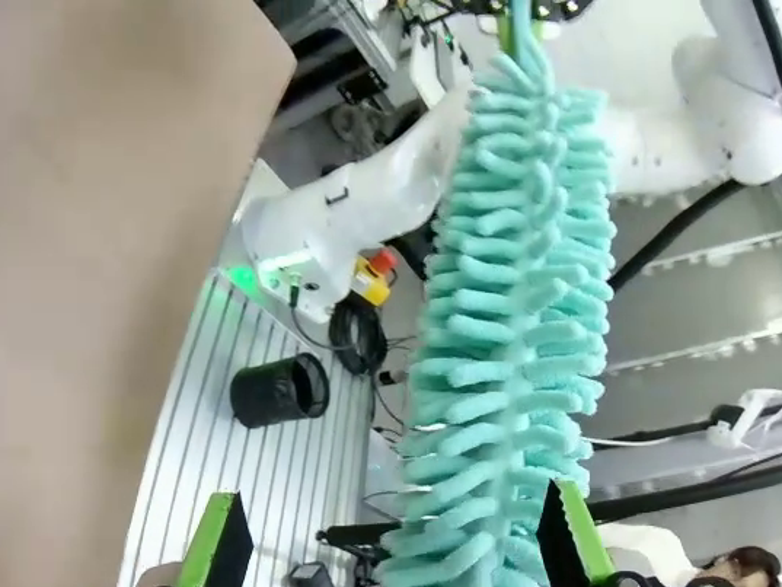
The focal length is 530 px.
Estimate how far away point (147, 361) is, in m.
0.384
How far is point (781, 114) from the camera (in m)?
0.397
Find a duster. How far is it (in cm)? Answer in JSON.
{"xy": [510, 337], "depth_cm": 18.5}
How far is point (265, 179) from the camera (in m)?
0.781
